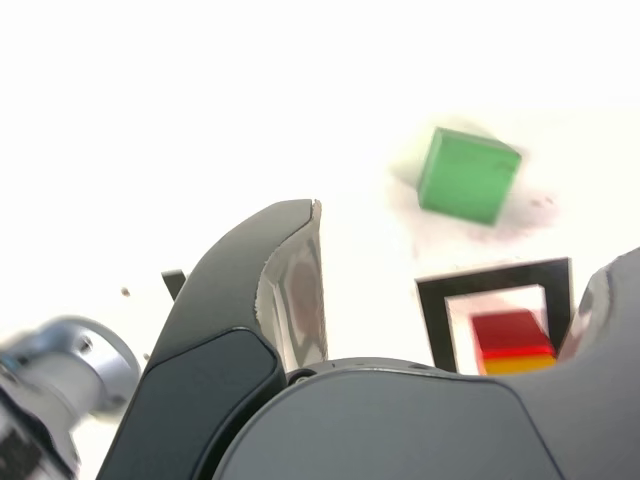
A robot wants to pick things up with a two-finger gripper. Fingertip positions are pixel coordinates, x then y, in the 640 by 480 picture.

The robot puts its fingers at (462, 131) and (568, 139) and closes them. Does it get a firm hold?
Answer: No

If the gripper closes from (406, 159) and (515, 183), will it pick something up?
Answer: Yes

